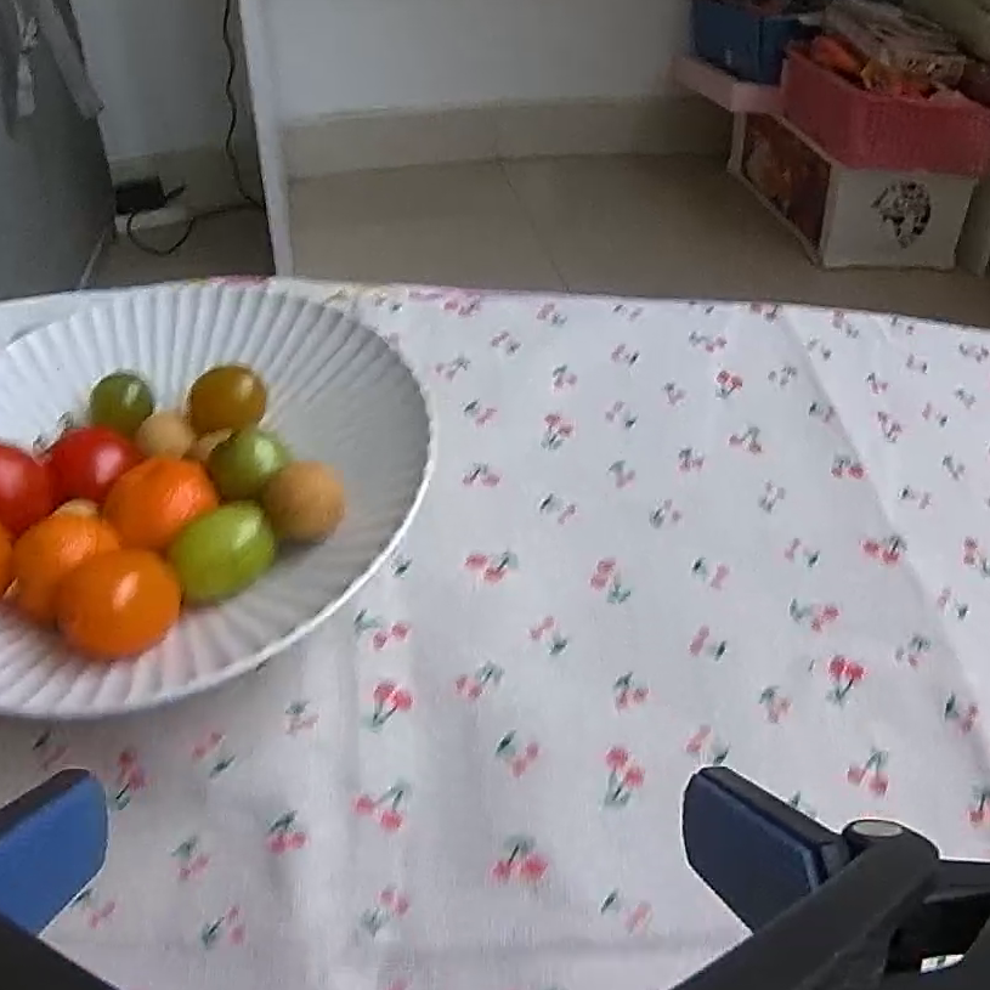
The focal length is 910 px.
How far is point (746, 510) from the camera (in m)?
0.332
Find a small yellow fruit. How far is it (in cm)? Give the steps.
Location: (304, 501)
Endpoints: (288, 464), (323, 538)
Size in the image = √((323 − 288)² + (538 − 464)²) = 82 px
Actual size ≈ 2.6 cm
Distance from the camera = focal length × actual size / size in the image = 910 × 2.6 / 82 = 28.9 cm
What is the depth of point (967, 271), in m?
1.058
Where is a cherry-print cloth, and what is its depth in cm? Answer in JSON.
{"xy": [891, 566], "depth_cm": 30.6}
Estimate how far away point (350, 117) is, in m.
1.243
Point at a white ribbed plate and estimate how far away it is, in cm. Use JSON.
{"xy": [344, 401], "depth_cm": 33.6}
